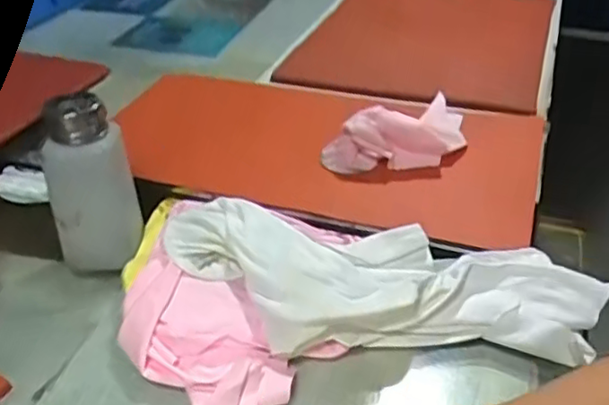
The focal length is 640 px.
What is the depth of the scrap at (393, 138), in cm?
53.5
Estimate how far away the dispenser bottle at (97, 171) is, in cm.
46.3
